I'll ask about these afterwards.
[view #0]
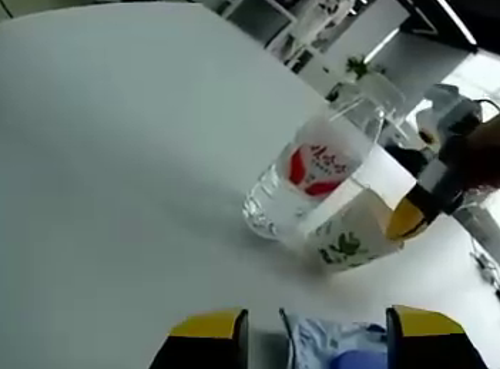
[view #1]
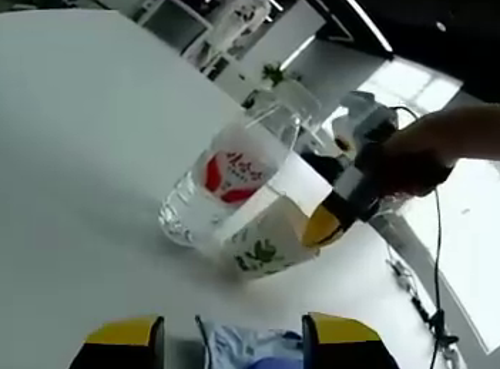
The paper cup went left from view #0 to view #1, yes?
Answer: yes
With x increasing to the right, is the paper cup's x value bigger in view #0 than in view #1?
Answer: yes
